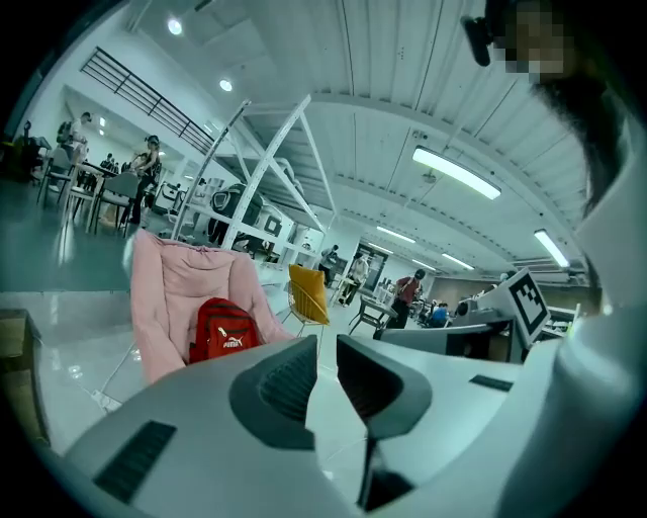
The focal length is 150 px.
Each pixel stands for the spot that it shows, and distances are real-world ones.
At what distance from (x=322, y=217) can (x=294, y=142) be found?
2.798 metres

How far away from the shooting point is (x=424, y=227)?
3.566m

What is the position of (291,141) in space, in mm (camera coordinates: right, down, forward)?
(-278, -1005, 1087)

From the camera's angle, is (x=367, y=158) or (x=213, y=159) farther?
(x=367, y=158)

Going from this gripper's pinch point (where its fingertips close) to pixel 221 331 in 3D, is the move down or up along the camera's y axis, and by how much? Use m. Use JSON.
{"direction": "down", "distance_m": 0.241}

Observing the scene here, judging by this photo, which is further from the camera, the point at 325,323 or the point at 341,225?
the point at 341,225

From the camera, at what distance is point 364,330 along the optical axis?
2.674 metres

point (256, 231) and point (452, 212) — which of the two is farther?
point (452, 212)

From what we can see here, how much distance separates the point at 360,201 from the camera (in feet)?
12.377

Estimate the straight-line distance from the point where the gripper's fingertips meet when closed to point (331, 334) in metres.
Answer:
2.379

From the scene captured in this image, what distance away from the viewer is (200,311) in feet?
1.721

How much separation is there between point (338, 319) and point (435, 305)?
12.792 ft

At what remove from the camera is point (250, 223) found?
100.9 cm

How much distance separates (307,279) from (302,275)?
0.060 m

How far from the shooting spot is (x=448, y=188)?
195.7cm

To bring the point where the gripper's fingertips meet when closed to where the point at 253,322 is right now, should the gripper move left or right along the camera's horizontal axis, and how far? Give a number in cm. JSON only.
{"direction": "left", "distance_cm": 34.4}

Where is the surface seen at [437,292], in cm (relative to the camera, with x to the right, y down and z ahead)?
(399.4, 117.6, 464.0)

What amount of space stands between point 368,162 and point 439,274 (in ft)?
14.577

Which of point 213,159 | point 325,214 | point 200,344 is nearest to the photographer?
point 200,344

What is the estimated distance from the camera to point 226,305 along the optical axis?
602 mm

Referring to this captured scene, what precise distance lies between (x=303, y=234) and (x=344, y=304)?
2148 millimetres

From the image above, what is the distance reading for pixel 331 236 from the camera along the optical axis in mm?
4348

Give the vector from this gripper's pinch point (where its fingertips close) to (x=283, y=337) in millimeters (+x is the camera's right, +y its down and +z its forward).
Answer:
(-204, 320, 565)

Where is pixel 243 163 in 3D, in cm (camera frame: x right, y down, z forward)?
(-48.3, -57.3, 75.6)

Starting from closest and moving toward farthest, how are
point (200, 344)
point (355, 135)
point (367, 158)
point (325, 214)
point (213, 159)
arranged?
point (200, 344) → point (213, 159) → point (355, 135) → point (367, 158) → point (325, 214)

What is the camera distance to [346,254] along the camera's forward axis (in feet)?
14.124

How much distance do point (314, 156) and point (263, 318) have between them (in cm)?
129.9
